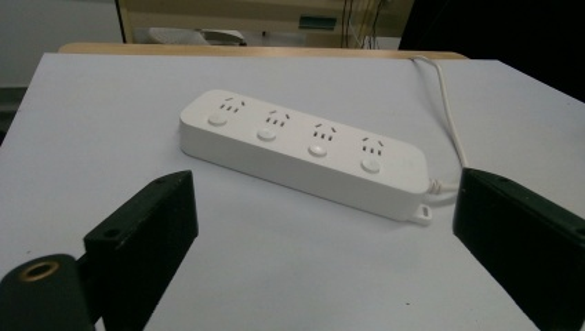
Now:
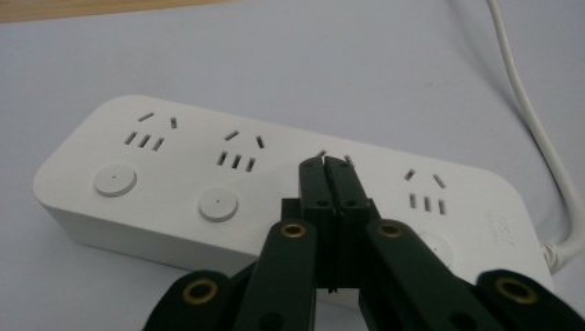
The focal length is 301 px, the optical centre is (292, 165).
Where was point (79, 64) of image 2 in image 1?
[178, 79]
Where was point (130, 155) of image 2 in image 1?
[223, 112]
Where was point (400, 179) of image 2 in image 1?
[359, 140]
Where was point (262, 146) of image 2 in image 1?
[288, 118]
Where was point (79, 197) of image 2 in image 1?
[201, 123]
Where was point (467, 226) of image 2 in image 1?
[390, 161]
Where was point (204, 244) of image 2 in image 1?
[259, 148]
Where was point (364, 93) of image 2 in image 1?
[350, 113]
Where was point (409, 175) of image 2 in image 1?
[364, 139]
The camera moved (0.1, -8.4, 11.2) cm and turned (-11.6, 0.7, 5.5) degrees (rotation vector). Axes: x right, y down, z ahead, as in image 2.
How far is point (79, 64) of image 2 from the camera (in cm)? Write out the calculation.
Match in image 1: (178, 79)
Lens distortion: small
Corrected for the turn = (178, 79) rotated by (11.6, -0.7, -5.5) degrees = (153, 20)
Shift in x = 153 - 79 = 74 px
Pixels from centre = 153 - 292 = -139 px
Depth = (focal length · move right - pixels from centre · move ahead) / shift = (301 · 0.1 - (-139) · 11.2) / 74 = (30.1 - (-1556.8)) / 74 = 1586.9 / 74 = 21.4 cm
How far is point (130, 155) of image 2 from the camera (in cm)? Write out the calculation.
Match in image 1: (223, 112)
Lens distortion: small
Corrected for the turn = (223, 112) rotated by (11.6, -0.7, -5.5) degrees = (207, 53)
Shift in y = 53 - 155 = -102 px
Pixels from centre = 53 - 165 = -112 px
Depth = (focal length · move down - pixels from centre · move ahead) / shift = (301 · (-8.4) - (-112) · 11.2) / (-102) = (-2528.4 - (-1254.4)) / (-102) = -1274 / (-102) = 12.5 cm
